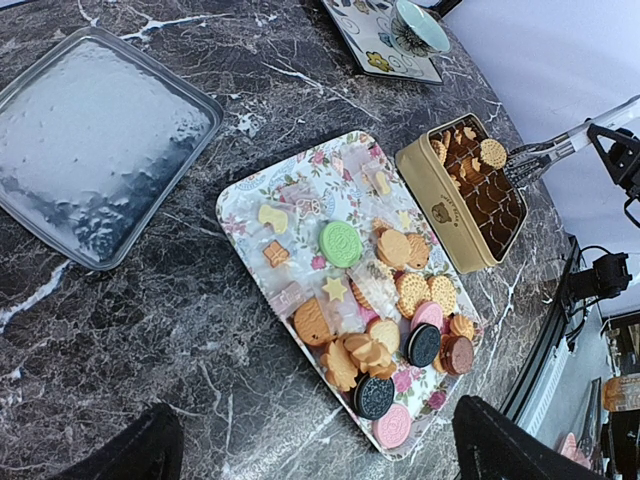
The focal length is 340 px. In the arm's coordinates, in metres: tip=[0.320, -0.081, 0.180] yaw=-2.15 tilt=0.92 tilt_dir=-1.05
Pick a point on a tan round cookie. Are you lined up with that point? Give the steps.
Tan round cookie: pixel (443, 290)
Spot straight below the gripper: (201, 387)
Offset right in the picture ≈ 0.253 m
Offset up in the picture ≈ 0.095 m
Picture right, in the arm's axes = (cos(yaw), sin(yaw)) = (cos(-2.15), sin(-2.15)) = (-0.547, -0.837)
Picture up, in the arm's axes = (-sin(yaw), cos(yaw)) = (0.837, -0.547)
Move = offset right × picture right + offset up × picture up = 0.253 × (-0.547, -0.837) + 0.095 × (0.837, -0.547) = (-0.059, -0.264) m
Target = tip + move = (0.320, -0.081) + (-0.059, -0.264) = (0.261, -0.345) m
Length of the move = √((-0.059)² + (-0.264)²) = 0.271 m
Lined up (within 0.02 m)? 0.271 ≥ 0.02, so no
